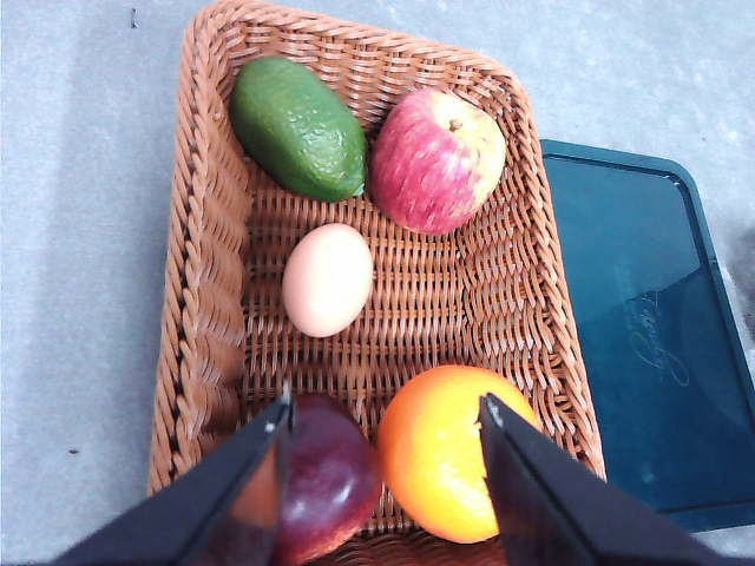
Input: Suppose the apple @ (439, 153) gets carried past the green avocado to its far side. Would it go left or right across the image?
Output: Left
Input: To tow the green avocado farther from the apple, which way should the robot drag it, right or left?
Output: Left
